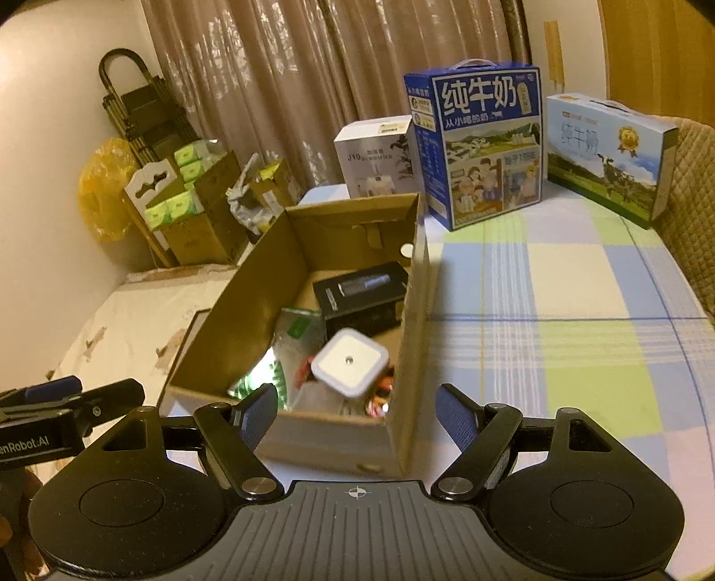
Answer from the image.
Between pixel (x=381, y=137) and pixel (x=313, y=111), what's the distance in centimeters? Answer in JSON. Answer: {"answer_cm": 110.5}
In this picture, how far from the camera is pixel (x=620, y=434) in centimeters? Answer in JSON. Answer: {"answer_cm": 25.1}
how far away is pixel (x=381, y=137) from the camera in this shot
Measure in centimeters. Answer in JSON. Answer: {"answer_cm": 50.2}
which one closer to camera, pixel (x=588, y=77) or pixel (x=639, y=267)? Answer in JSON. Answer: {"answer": "pixel (x=639, y=267)"}
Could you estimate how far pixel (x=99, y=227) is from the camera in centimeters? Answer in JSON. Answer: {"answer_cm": 108.3}
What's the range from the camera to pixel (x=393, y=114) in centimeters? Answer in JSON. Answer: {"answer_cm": 133.5}
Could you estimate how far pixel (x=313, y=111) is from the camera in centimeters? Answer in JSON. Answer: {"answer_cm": 136.6}
